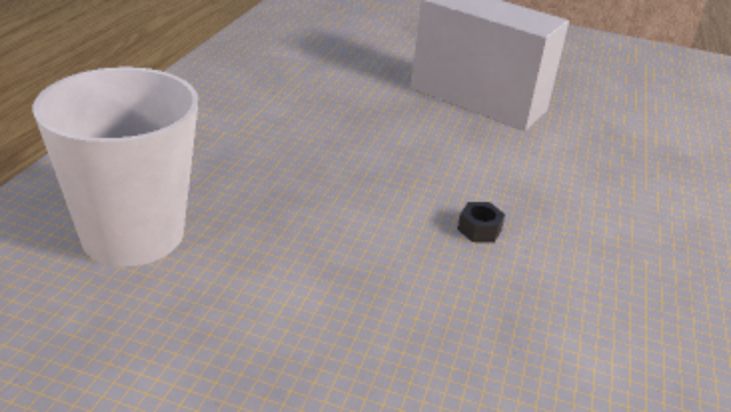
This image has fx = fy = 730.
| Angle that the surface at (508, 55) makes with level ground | 90° |
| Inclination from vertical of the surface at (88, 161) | 8° |
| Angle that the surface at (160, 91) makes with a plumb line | 8° |
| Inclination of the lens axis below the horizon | 36° |
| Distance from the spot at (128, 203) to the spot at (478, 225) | 207 mm |
